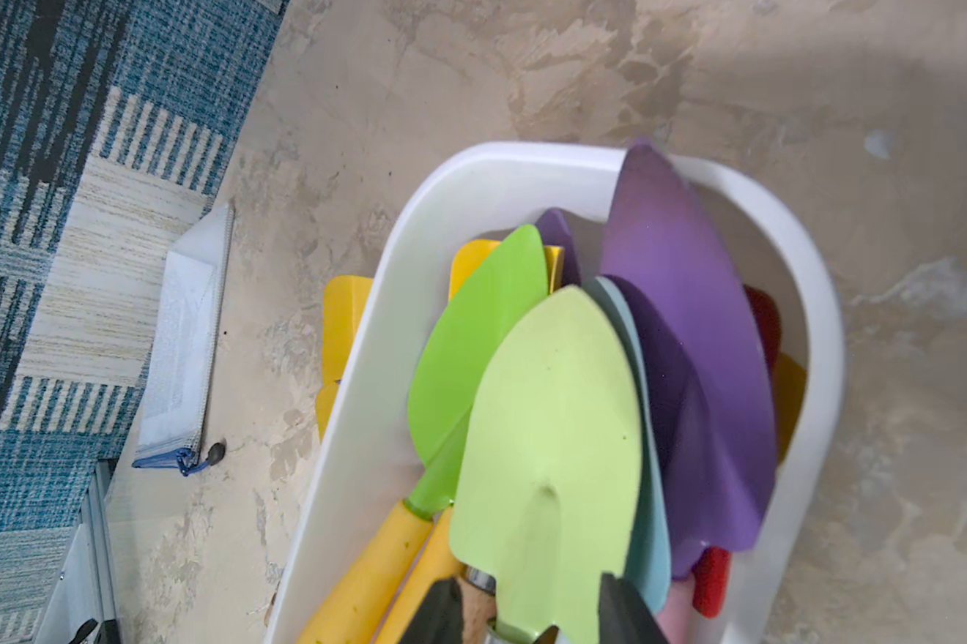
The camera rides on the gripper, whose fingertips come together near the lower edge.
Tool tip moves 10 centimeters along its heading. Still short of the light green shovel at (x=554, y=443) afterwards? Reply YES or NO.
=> NO
